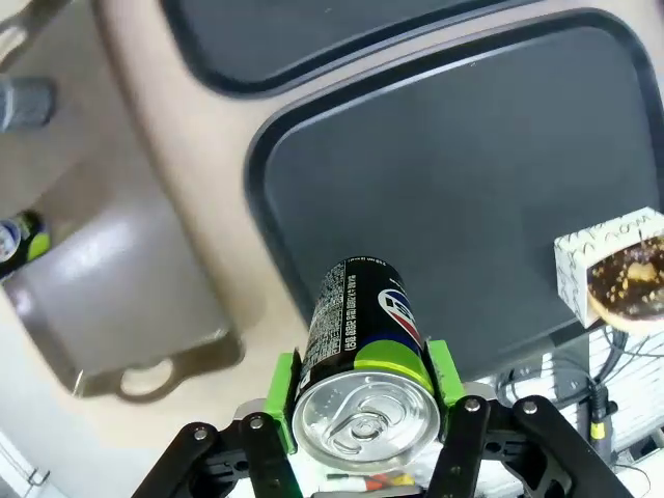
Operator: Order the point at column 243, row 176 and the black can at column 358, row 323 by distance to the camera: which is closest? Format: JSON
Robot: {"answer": "black can at column 358, row 323"}
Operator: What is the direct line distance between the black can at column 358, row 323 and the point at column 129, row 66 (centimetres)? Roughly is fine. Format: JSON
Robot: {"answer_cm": 27}
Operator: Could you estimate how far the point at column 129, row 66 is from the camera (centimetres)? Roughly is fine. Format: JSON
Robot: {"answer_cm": 24}
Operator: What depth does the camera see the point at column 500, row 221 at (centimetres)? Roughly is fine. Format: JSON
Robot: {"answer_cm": 27}
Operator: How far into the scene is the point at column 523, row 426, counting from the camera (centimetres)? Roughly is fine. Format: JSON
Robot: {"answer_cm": 9}
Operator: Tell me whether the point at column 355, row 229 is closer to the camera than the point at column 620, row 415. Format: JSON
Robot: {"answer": true}
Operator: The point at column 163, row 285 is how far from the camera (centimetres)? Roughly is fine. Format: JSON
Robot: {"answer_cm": 31}
